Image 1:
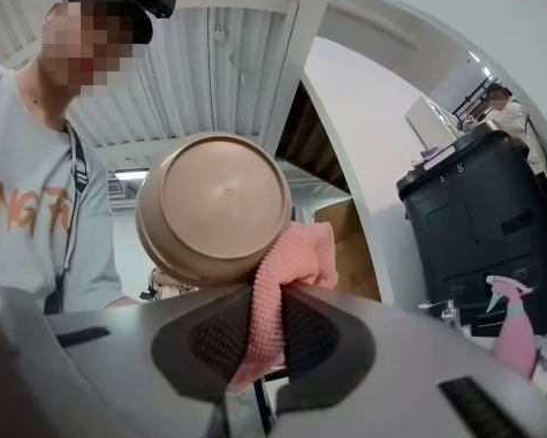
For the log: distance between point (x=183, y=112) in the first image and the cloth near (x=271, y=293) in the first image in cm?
about 234 centimeters
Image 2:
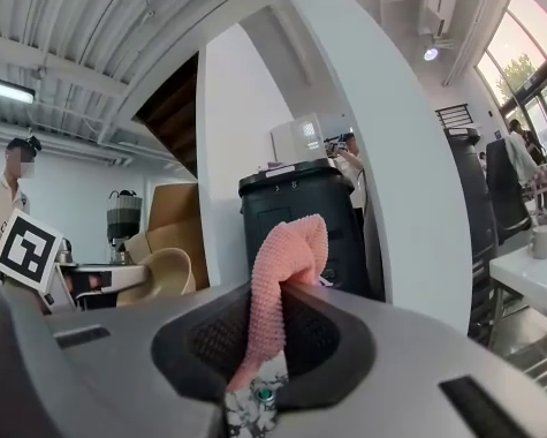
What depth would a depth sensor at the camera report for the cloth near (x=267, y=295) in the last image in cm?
about 10 centimeters
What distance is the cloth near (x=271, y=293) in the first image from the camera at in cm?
about 10 centimeters
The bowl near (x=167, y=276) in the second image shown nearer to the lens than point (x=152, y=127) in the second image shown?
yes
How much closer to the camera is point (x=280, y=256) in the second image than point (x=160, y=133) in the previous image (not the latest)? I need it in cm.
182 centimeters
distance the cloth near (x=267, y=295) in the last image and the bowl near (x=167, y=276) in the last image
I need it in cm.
about 20 centimeters
